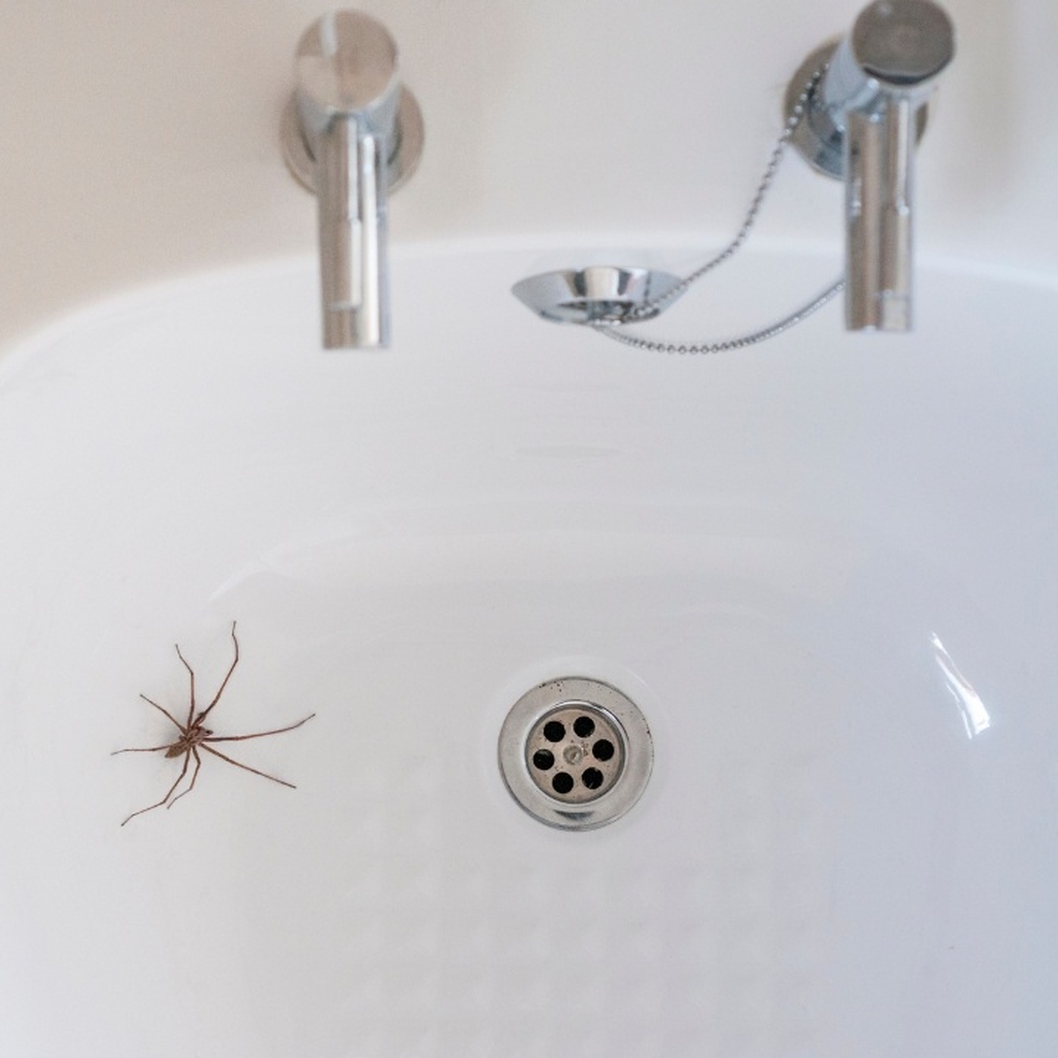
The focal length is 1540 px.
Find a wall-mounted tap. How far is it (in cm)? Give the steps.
Pixel: (350, 163)
Edge pixels: (347, 11), (356, 346)
Size in the image = √((356 - 347)² + (346 - 11)²) = 335 px
True size ≈ 11.6 cm
Distance = focal length × true size / size in the image = 1540 × 11.6 / 335 = 53.3 cm
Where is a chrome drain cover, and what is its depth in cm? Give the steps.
Pixel: (575, 753)
Edge pixels: (506, 720), (645, 785)
Size in the image = √((645 - 506)² + (785 - 720)²) = 153 px
True size ≈ 7.5 cm
Distance = focal length × true size / size in the image = 1540 × 7.5 / 153 = 75.5 cm
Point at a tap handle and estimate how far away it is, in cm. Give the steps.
Pixel: (347, 74)
Edge pixels: (337, 11), (363, 131)
Size in the image = √((363 - 337)² + (131 - 11)²) = 123 px
True size ≈ 4.2 cm
Distance = focal length × true size / size in the image = 1540 × 4.2 / 123 = 52.6 cm
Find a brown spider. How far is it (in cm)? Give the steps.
Pixel: (202, 739)
Edge pixels: (122, 822), (237, 663)
Size in the image = √((237 - 122)² + (822 - 663)²) = 196 px
True size ≈ 9.2 cm
Distance = focal length × true size / size in the image = 1540 × 9.2 / 196 = 72.3 cm
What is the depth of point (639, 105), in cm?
61.0
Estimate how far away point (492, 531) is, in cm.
74.8
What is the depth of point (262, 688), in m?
0.74
